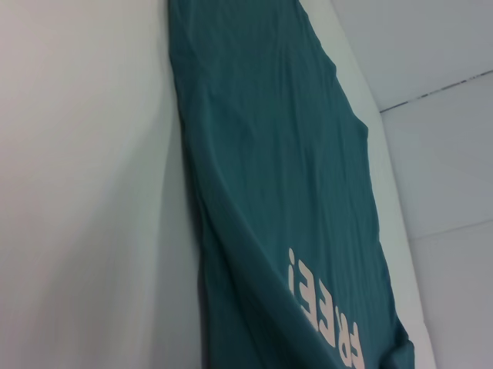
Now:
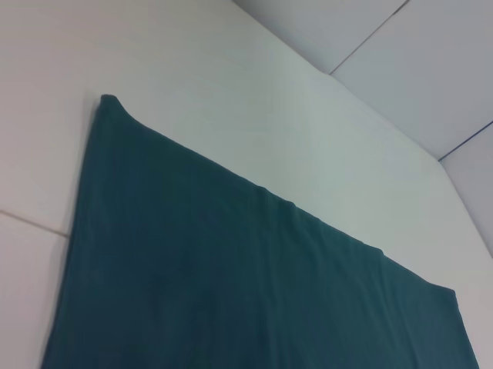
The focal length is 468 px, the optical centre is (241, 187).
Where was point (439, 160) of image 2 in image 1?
[380, 111]
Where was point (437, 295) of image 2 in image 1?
[368, 188]
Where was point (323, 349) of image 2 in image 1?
[312, 164]
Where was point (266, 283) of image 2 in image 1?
[287, 102]
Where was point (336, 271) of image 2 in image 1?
[321, 128]
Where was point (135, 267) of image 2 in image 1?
[226, 31]
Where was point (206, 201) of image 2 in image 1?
[260, 23]
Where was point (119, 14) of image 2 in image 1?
out of view
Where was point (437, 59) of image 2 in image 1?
[416, 19]
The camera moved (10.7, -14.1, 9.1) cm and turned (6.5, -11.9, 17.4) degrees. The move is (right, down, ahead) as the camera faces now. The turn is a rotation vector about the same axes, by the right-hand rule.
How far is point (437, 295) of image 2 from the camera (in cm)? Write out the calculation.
Match in image 1: (368, 188)
Lens distortion: small
Corrected for the turn = (368, 188) rotated by (-6.5, 11.9, -17.4) degrees = (481, 186)
Disparity in y = 186 - 295 = -109 px
Pixels from centre = 186 - 187 = -1 px
Depth = (focal length × move down - pixels from centre × move ahead) / disparity = (468 × (-14.1) - (-1) × 9.1) / (-109) = (-6598.8 - (-9.1)) / (-109) = -6589.7 / (-109) = 60.5 cm
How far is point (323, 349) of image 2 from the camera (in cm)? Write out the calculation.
Match in image 1: (312, 164)
Lens distortion: small
Corrected for the turn = (312, 164) rotated by (-6.5, 11.9, -17.4) degrees = (412, 180)
Disparity in y = 180 - 349 = -169 px
Pixels from centre = 180 - 187 = -7 px
Depth = (focal length × move down - pixels from centre × move ahead) / disparity = (468 × (-14.1) - (-7) × 9.1) / (-169) = (-6598.8 - (-63.7)) / (-169) = -6535.1 / (-169) = 38.7 cm
